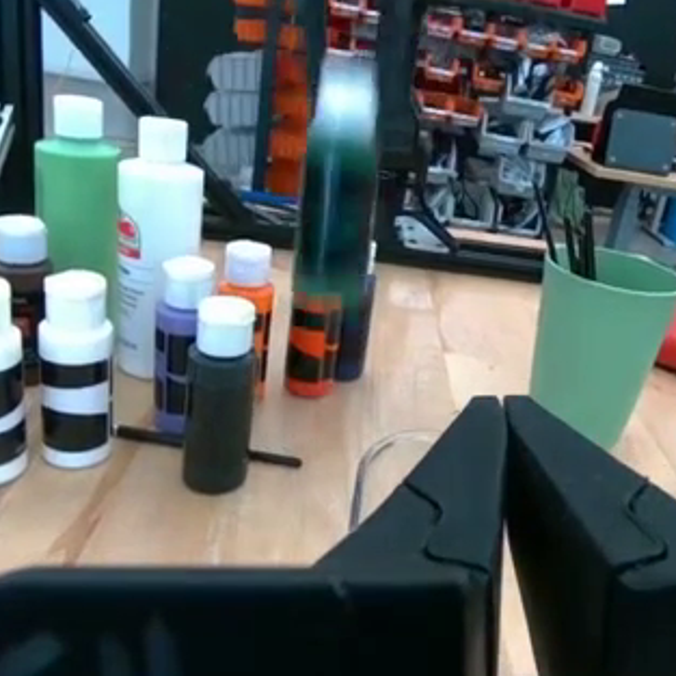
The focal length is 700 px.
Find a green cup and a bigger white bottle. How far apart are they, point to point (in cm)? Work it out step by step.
Green cup: pixel (607, 314), depth ≈ 40.0 cm
Bigger white bottle: pixel (160, 182), depth ≈ 40.7 cm
Offset across the image ≈ 26.9 cm
Depth offset = 40.7 - 40.0 = 0.7 cm
Straight-line distance = √(offset across the image² + depth offset²) = √(26.9² + 0.7²) = 26.9 cm
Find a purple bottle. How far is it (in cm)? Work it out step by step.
Pixel: (191, 271)
Edge pixels: (165, 433), (190, 257)
Apparent span = √((190 - 165)² + (433 - 257)²) = 178 px
True span ≈ 10.3 cm
Distance = focal length × true span / apparent span = 700 × 10.3 / 178 = 40.5 cm
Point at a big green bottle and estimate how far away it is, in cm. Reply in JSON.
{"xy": [74, 156], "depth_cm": 42.1}
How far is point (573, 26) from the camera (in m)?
2.124
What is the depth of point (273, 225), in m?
0.734
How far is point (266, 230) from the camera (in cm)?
73.3
